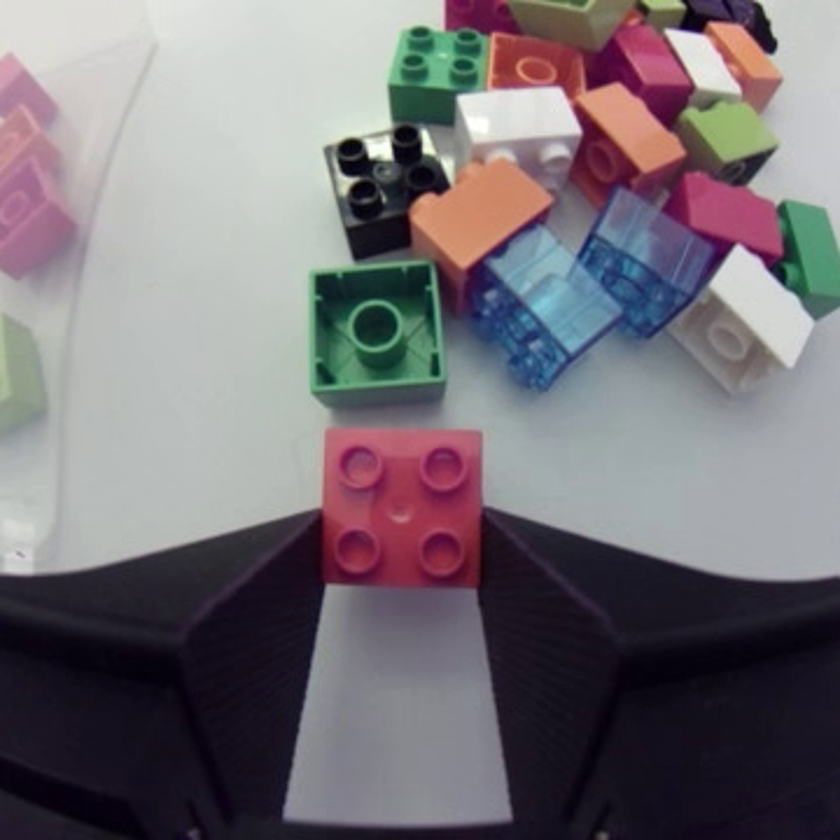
estimated width of the red brick at x=402, y=505: 0.032 m
more distant of the red brick at x=402, y=505 / the dark green brick at x=376, y=332: the dark green brick
